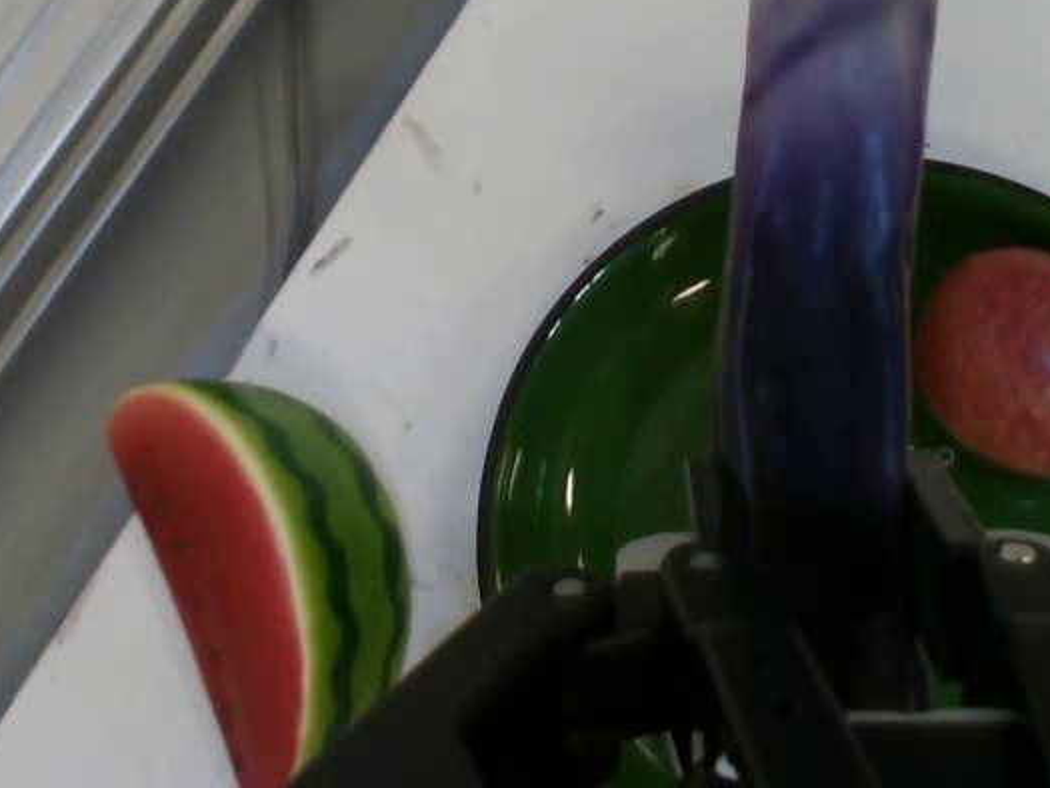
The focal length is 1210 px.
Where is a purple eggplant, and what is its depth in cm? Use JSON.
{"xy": [825, 249], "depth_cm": 15.5}
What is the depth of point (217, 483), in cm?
37.0
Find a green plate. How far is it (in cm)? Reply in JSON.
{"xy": [595, 431], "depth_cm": 39.9}
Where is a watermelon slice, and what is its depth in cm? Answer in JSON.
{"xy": [265, 557], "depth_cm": 35.9}
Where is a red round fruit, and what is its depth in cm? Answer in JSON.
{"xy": [1035, 359], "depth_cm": 33.2}
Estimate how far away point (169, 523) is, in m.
0.385
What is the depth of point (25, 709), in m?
0.420
